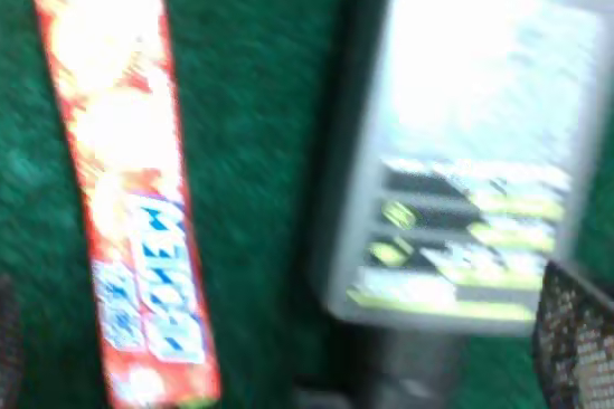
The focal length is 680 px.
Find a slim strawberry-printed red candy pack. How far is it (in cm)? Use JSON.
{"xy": [101, 7], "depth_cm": 16.7}
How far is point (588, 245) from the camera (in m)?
0.212
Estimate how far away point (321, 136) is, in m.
0.194
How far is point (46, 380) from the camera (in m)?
0.197
